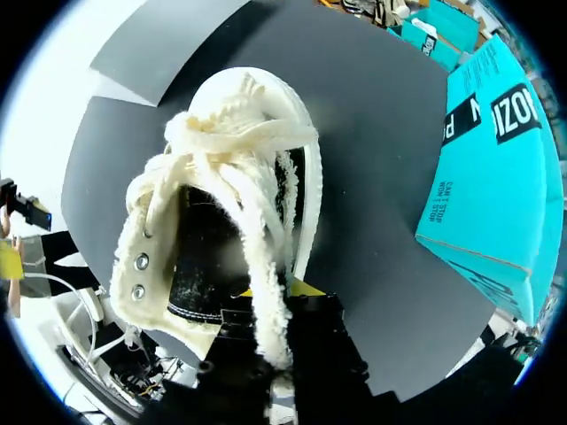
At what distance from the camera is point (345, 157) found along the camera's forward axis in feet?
0.591

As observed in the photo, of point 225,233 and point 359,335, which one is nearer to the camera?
point 225,233

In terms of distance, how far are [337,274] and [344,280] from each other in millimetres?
11

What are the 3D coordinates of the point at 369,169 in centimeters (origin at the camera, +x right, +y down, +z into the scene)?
(8.9, -4.4, 17.9)

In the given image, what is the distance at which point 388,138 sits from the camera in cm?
17.5

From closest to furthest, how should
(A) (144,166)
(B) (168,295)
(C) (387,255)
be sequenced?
1. (B) (168,295)
2. (C) (387,255)
3. (A) (144,166)

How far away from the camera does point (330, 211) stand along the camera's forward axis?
0.604 ft

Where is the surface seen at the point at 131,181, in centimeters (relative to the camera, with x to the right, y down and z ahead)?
(-22.5, -4.4, 20.3)

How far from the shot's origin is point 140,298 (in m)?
0.070

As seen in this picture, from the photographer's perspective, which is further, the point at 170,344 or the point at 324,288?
the point at 170,344

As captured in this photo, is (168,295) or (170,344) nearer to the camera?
(168,295)

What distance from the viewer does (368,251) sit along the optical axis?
0.183 m

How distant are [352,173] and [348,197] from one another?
0.025m

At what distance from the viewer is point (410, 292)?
7.08 inches

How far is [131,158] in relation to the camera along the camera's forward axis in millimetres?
202

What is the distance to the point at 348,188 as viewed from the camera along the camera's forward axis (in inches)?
7.14

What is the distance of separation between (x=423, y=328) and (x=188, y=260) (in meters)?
0.315

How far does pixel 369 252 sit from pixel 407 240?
5.1cm

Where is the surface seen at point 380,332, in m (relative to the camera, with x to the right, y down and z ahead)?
(0.127, 0.162, 0.185)

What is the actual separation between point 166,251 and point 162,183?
3.9 cm

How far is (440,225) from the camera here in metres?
0.135

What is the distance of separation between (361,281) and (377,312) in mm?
56

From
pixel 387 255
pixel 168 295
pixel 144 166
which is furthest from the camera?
pixel 144 166
